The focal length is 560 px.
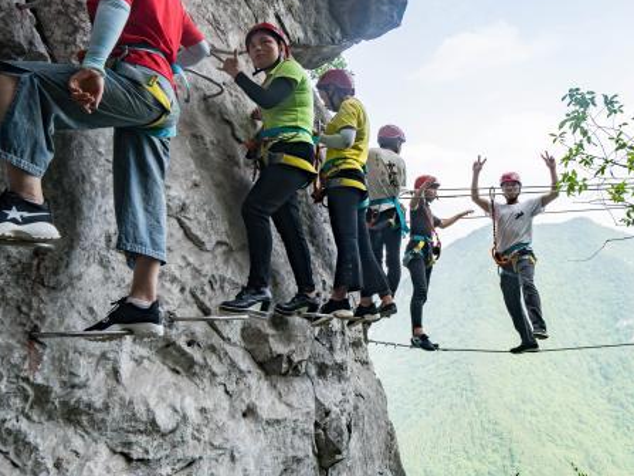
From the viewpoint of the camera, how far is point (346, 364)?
22.7ft

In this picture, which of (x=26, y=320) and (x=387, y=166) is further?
(x=387, y=166)

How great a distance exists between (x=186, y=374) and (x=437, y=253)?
4090 millimetres

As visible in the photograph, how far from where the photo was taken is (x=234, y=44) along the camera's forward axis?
6.57m

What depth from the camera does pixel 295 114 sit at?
15.0 feet

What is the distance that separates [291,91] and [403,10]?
7549 millimetres

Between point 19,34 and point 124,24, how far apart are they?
3.97 ft

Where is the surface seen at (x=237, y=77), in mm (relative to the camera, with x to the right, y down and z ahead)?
(-611, -1289, 4567)

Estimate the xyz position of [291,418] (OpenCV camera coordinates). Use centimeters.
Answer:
(-21, 167, 534)

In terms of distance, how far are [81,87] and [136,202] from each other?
67cm

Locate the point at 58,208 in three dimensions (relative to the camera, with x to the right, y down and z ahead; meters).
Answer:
(-1.57, -0.19, 3.73)

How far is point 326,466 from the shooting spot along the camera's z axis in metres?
6.04

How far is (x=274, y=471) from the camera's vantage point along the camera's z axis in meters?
4.99

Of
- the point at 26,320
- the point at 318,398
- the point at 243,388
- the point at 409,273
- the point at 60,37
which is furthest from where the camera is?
the point at 409,273

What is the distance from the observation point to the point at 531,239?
22.6 ft

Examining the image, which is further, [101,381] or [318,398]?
[318,398]

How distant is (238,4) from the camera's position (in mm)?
6902

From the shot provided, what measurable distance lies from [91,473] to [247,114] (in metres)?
3.74

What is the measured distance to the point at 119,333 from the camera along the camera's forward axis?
309 centimetres

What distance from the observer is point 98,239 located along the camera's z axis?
12.7ft

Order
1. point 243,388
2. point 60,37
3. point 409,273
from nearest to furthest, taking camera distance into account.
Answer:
point 60,37 < point 243,388 < point 409,273

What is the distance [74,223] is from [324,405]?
3.33 meters
